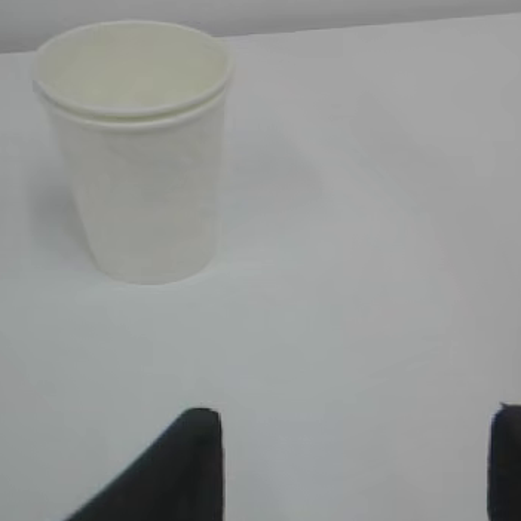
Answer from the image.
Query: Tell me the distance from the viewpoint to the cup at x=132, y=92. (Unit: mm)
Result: 289 mm
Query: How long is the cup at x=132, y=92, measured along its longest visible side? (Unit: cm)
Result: 10.3 cm
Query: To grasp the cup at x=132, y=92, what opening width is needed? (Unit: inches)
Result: 2.3 in
